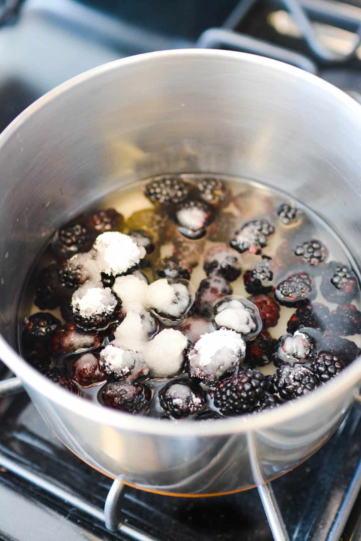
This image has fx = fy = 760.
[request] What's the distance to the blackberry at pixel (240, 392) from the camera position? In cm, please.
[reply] 29.5 centimeters
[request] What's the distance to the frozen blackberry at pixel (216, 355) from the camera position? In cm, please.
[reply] 30.8 centimeters
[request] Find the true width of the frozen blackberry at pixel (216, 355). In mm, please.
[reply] 19 millimeters
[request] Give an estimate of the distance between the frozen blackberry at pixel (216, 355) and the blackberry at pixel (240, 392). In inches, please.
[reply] 0.8 inches
